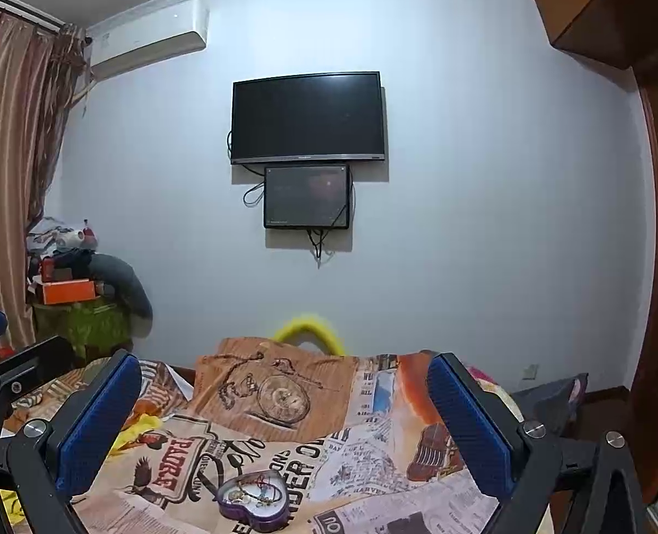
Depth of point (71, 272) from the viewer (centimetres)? 132.7 centimetres.
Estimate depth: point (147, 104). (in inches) 64.1 inches.
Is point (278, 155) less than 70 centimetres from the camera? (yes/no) No.
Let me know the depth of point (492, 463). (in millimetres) 74 millimetres.
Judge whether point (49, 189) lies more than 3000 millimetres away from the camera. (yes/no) No.
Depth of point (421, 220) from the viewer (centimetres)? 153.5 centimetres.
